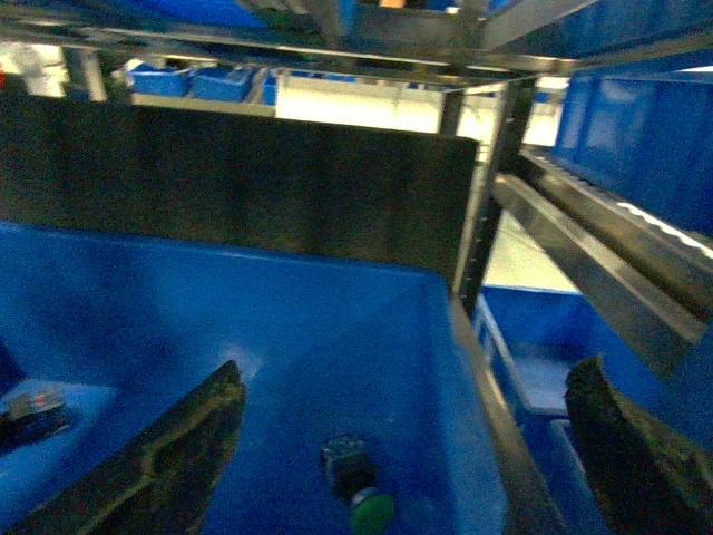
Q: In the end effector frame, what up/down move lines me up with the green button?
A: down 24.2 centimetres
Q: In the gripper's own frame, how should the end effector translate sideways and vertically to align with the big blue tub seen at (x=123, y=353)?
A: left 24.0 centimetres, down 21.0 centimetres
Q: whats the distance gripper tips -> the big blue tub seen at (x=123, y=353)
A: 40.3 centimetres
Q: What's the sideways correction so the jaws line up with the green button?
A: left 0.2 centimetres
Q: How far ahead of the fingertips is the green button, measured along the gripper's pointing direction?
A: 11.4 centimetres
